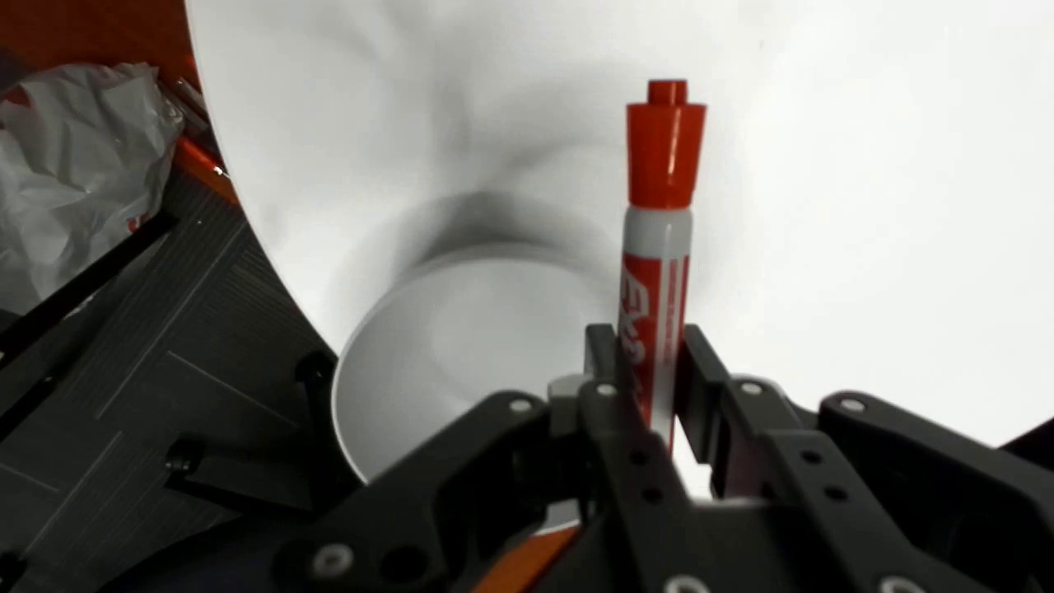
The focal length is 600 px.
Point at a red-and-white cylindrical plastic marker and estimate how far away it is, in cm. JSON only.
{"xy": [656, 255], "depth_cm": 14.2}
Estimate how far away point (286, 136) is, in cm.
29.7
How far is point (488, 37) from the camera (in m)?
0.289
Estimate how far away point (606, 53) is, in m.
0.298
